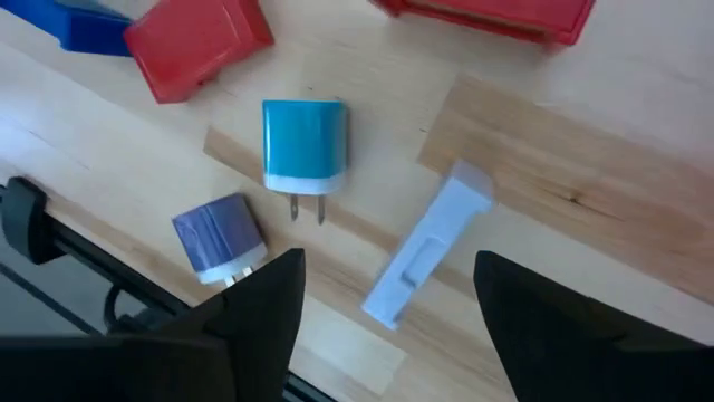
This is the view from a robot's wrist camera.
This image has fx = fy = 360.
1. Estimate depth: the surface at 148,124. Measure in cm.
19.1 cm
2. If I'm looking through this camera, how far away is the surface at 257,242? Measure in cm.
17.7 cm
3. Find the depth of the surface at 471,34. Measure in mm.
129 mm
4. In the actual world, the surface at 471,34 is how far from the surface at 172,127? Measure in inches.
5.9 in
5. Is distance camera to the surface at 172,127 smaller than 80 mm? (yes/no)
no
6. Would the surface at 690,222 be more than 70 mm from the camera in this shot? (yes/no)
yes
